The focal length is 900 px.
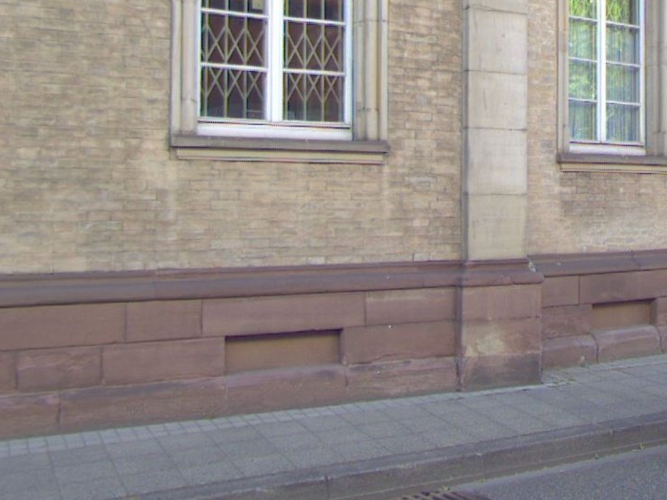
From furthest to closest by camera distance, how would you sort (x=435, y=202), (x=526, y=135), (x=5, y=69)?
(x=526, y=135)
(x=435, y=202)
(x=5, y=69)

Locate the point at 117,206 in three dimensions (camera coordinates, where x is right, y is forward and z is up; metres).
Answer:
(-1.37, 6.09, 0.28)

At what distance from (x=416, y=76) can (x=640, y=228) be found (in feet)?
9.55

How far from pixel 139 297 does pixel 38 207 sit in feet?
2.68

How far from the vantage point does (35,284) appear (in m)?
5.93

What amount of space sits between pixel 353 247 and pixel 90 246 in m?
1.77

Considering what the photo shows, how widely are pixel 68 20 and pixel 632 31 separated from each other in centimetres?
522

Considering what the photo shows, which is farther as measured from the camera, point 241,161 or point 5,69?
point 241,161

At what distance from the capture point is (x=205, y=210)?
20.4 ft

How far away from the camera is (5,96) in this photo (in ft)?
19.0

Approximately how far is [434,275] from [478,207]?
0.62 meters

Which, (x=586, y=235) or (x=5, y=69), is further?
(x=586, y=235)

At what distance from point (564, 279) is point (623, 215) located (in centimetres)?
100

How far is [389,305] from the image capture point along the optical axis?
666cm

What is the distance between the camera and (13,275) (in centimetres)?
587

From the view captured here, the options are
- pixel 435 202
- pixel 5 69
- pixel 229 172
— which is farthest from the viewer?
pixel 435 202

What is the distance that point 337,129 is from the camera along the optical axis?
22.2 ft

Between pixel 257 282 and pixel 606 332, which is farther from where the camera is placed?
pixel 606 332

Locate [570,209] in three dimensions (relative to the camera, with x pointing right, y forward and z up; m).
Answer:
(2.11, 7.75, 0.34)

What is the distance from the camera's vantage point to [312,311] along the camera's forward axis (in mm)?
6463

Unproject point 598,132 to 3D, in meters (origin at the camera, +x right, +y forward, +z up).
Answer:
(2.50, 8.16, 1.06)

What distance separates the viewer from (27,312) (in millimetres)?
5834

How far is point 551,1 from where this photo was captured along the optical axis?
750 centimetres
